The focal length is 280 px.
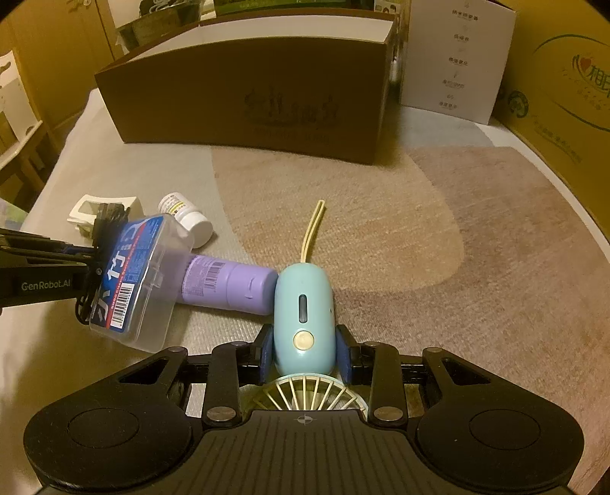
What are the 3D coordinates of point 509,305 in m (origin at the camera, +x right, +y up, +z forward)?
(0.147, -0.030, 0.166)

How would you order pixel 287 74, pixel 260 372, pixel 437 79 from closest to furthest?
pixel 260 372, pixel 287 74, pixel 437 79

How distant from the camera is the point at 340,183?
0.780ft

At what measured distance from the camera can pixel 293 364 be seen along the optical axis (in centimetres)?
11.7

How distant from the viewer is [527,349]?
0.146m

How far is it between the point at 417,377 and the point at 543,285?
17.9cm

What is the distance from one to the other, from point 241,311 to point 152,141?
279 millimetres

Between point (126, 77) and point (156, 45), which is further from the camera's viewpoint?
point (156, 45)

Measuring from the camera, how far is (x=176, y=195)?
20.6 centimetres

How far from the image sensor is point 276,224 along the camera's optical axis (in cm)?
21.6

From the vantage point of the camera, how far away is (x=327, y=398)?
0.108 m

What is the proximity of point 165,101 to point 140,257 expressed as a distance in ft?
0.658

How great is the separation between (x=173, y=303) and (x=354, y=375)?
0.408 ft

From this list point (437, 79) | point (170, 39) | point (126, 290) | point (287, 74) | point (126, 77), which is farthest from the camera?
point (170, 39)

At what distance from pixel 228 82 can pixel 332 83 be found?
94mm

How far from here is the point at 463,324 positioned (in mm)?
163

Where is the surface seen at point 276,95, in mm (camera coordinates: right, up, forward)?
(-25, 144, 214)

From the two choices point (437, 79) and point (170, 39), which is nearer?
point (437, 79)

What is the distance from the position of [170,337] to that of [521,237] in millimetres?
290

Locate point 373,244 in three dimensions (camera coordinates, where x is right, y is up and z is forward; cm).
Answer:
(4.9, 1.4, 20.1)

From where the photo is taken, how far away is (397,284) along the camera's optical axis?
0.601 ft

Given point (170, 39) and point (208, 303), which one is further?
point (170, 39)

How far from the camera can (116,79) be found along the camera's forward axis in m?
0.222
